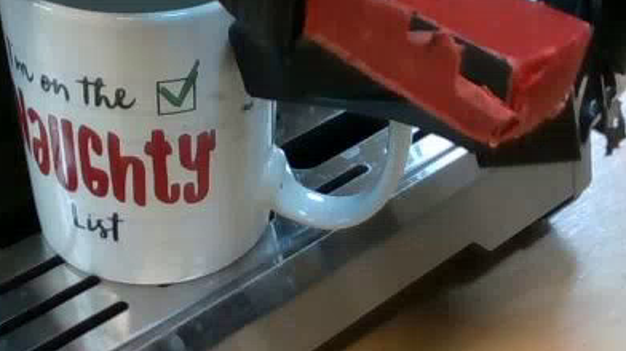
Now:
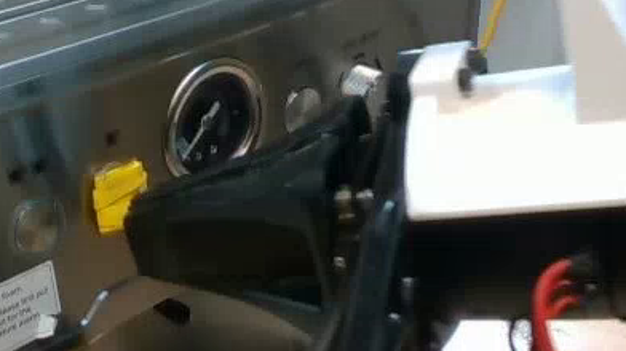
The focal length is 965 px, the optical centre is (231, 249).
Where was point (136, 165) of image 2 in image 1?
out of view
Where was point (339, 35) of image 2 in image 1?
out of view
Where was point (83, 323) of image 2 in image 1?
out of view
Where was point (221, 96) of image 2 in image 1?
out of view
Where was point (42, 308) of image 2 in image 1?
out of view
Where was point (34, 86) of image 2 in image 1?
out of view
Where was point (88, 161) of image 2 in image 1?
out of view
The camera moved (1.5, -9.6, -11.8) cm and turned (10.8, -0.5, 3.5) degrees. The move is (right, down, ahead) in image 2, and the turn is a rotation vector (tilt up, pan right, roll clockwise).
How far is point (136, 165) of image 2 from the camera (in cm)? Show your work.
Match in image 1: out of view, so can't triangulate
Depth: about 30.2 cm
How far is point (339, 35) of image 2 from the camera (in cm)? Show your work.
Match in image 1: out of view, so can't triangulate
Depth: about 35.3 cm
